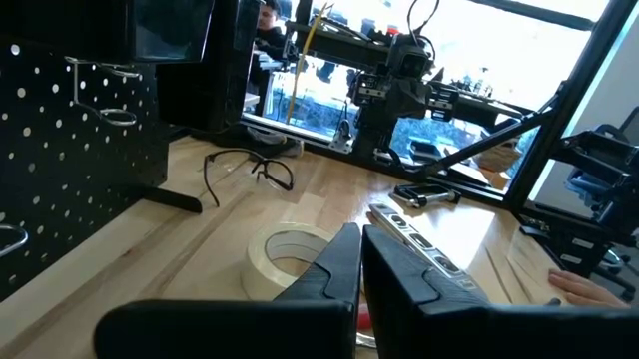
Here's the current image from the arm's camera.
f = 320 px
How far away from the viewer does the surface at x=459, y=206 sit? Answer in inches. ~27.2 inches.
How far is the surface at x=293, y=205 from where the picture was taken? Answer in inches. ~20.5 inches.
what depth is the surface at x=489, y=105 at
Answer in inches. ~22.9 inches.
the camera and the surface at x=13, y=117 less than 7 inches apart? Nope.
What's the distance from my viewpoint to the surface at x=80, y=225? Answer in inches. ~12.8 inches.
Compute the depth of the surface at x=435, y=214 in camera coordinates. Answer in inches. ~24.4 inches.
